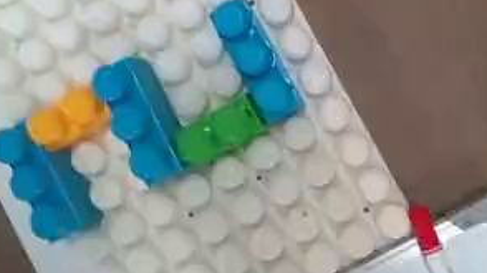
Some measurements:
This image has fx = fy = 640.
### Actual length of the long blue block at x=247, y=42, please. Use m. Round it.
0.10 metres

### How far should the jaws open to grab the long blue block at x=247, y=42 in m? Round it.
0.03 metres

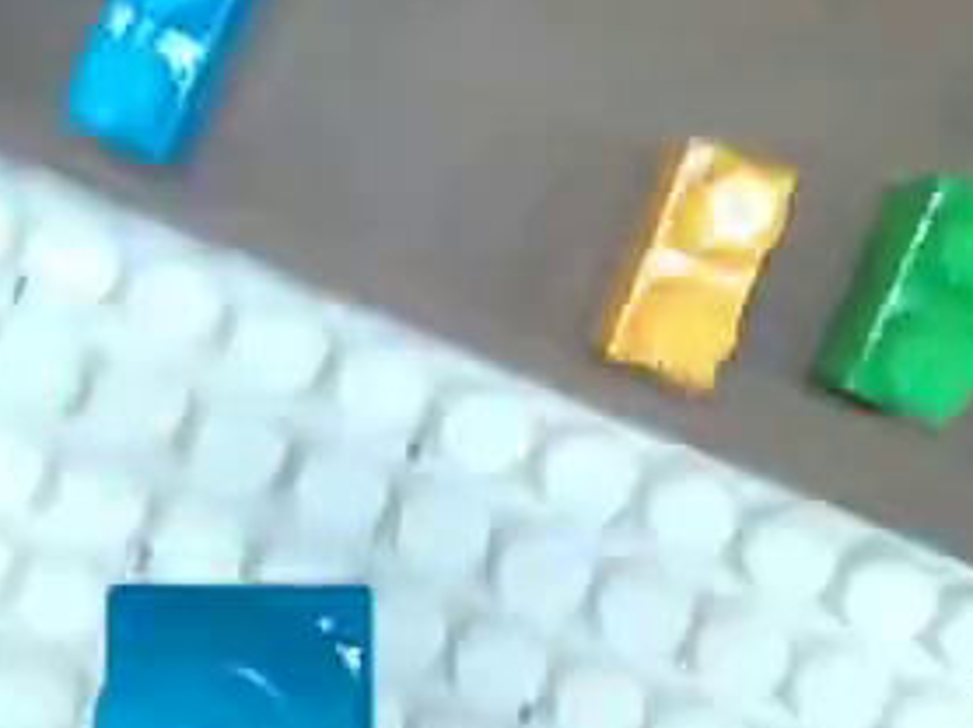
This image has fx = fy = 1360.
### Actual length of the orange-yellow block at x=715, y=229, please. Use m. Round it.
0.06 metres

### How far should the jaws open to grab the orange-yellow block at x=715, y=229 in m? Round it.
0.03 metres

